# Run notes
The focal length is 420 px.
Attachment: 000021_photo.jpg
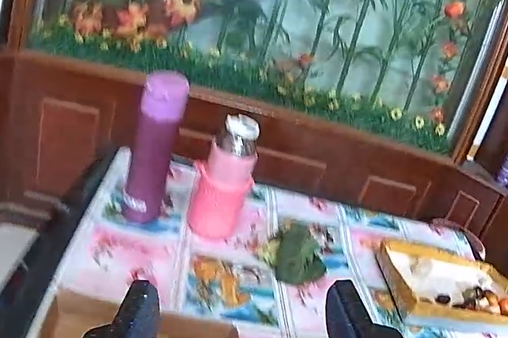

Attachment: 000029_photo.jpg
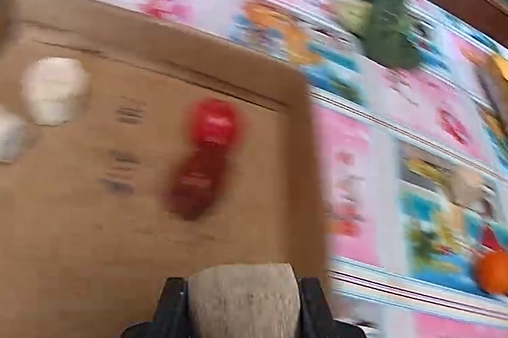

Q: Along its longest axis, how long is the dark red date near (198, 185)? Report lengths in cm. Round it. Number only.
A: 4
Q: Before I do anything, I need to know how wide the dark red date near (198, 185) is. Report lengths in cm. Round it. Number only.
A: 2
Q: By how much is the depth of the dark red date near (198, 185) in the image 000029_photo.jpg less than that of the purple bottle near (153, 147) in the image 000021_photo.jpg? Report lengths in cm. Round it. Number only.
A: 39
